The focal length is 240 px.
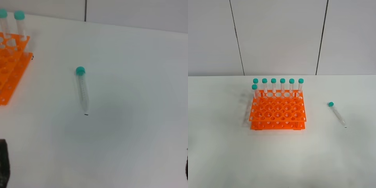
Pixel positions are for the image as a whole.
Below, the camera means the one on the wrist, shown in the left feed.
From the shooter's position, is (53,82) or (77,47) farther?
(77,47)

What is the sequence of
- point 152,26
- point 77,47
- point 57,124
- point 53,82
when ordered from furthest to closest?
point 152,26
point 77,47
point 53,82
point 57,124

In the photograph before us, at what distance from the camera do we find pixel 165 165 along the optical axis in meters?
0.415

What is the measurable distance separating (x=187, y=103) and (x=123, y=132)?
16.5 cm

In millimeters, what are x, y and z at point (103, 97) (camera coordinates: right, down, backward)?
(21, 8, -512)

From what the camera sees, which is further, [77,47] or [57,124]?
[77,47]

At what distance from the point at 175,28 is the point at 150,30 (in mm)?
75

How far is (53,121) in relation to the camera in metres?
0.463

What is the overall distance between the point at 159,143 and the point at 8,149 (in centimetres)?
27.1

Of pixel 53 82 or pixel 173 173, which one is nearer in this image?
pixel 173 173

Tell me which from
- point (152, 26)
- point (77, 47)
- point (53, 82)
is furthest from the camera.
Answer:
point (152, 26)

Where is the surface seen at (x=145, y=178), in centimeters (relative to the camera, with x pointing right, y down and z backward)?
(8.5, 14.0, -39.7)

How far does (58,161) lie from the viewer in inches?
16.07

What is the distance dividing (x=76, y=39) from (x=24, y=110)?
267 millimetres

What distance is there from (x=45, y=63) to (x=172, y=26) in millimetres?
387

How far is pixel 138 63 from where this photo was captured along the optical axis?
1.954 ft

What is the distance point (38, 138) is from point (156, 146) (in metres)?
0.217

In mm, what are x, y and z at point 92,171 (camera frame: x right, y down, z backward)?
(-3, 129, -399)

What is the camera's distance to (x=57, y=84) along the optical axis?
53.0 cm

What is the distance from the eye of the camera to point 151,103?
508 mm

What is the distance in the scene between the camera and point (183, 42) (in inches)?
26.30

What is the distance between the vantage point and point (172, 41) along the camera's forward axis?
667mm

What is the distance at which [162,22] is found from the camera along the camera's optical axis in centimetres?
69.6
